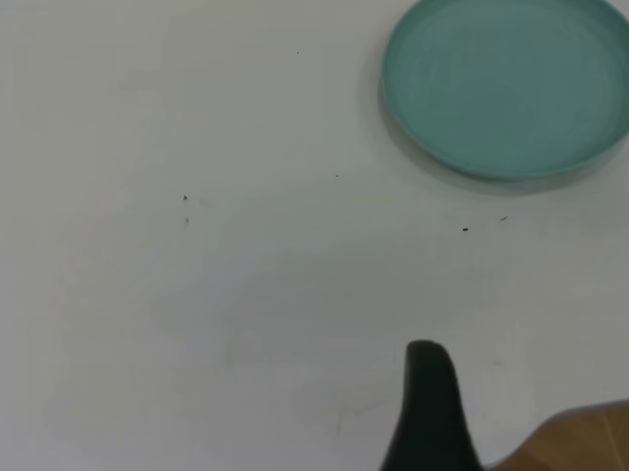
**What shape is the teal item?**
It is round, like a plate or shallow dish.

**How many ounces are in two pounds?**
There are 32 ounces in two pounds.

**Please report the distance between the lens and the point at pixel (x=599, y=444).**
0.398 meters

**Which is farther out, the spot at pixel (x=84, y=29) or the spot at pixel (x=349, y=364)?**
the spot at pixel (x=84, y=29)

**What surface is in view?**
A white, slightly marked surface

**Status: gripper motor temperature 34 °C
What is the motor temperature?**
34 °C

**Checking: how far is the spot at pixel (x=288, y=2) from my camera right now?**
0.581 meters

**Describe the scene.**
A teal-green plate sits on a white surface with a few small dark marks, and it is partly cut off at the top right. A dark gripper finger reaches in from the bottom edge. Part of a brown object with a dark rim shows in the bottom right corner.

